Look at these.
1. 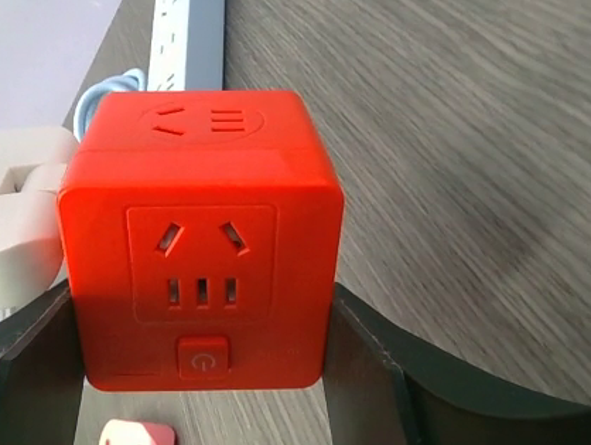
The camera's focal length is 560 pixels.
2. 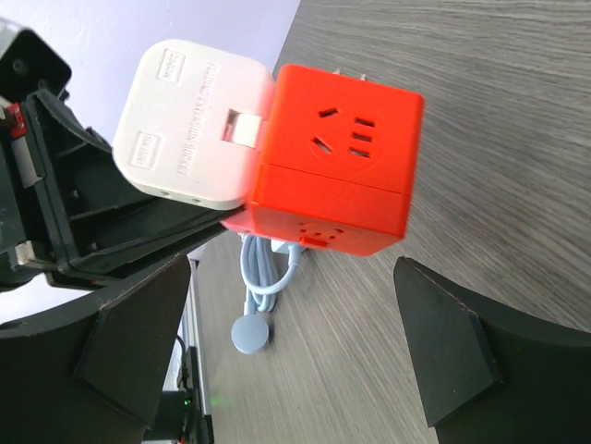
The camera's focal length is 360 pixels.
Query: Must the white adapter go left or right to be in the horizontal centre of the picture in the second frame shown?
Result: right
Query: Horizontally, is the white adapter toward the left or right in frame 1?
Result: left
